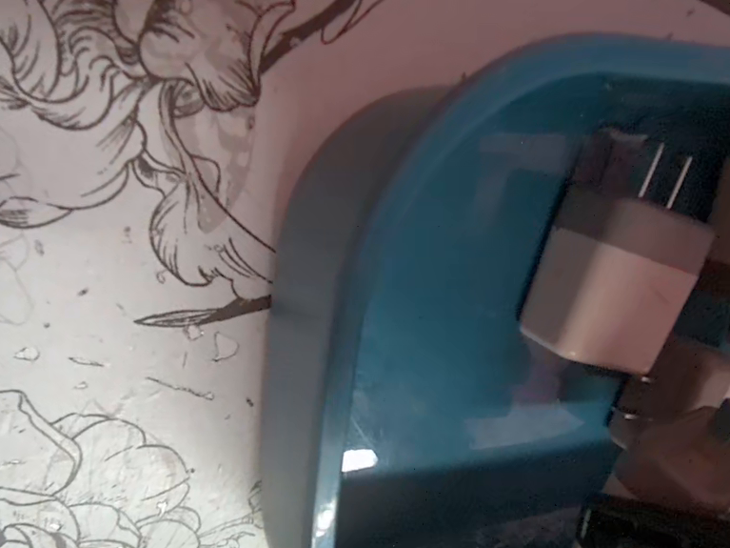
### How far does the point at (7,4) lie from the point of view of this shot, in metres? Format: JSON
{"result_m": 0.131}

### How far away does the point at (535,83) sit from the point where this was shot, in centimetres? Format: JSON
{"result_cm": 11.0}

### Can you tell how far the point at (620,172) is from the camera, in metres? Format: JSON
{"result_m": 0.198}

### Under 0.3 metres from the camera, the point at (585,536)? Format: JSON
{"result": true}

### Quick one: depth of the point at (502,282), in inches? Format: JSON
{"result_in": 8.0}

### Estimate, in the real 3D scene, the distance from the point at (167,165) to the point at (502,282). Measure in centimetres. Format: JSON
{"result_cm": 10.5}

